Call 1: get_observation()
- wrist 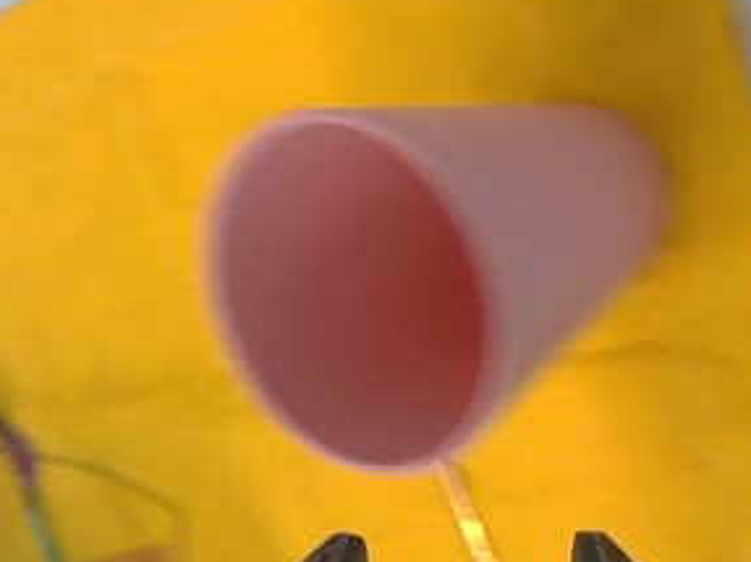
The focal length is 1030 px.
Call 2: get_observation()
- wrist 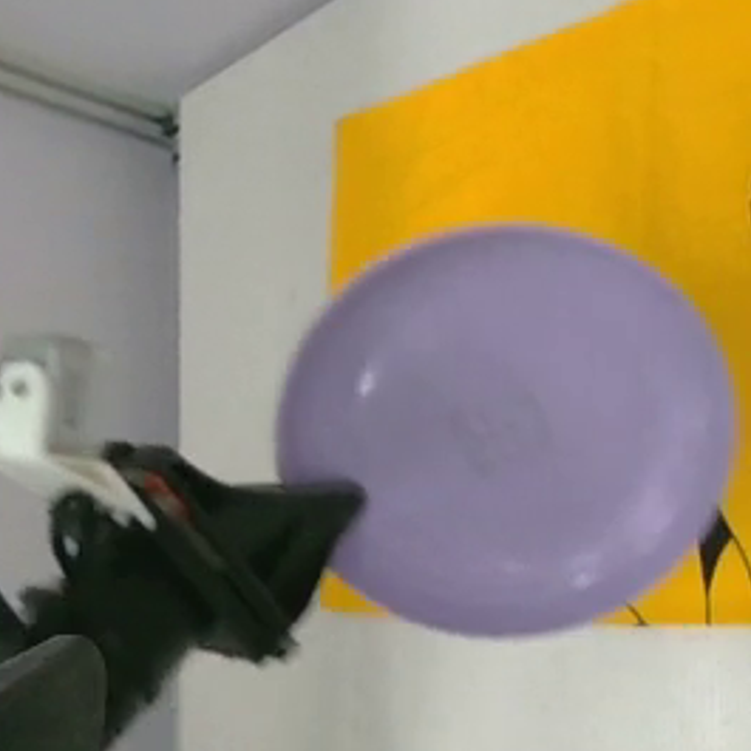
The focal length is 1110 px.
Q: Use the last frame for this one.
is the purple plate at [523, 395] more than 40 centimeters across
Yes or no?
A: no
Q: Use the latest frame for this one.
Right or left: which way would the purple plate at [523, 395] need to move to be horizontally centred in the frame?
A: left
